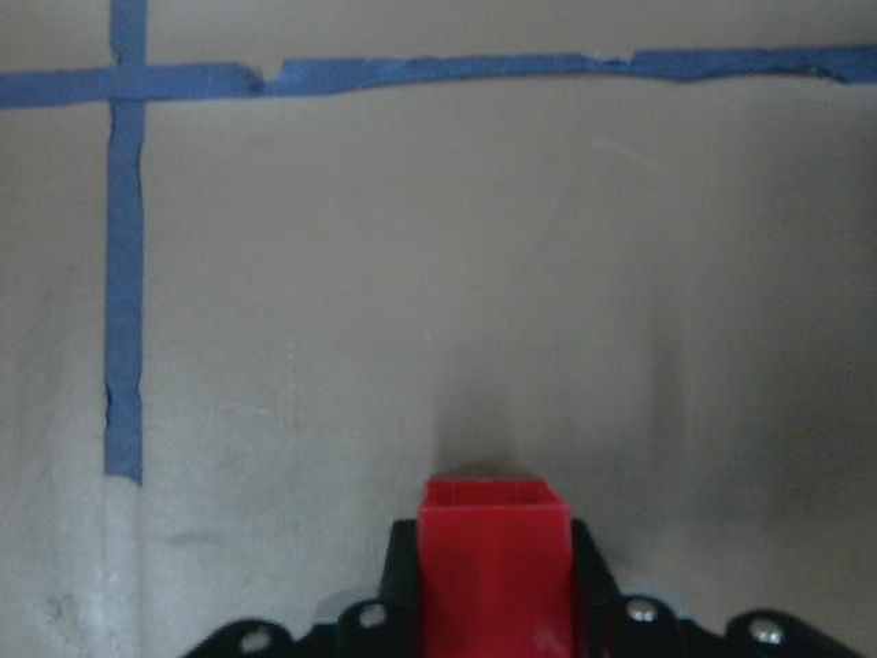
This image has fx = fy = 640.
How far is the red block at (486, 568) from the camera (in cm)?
13.1
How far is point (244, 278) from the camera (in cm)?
16.7
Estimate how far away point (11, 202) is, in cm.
17.1
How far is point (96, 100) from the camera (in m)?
0.170
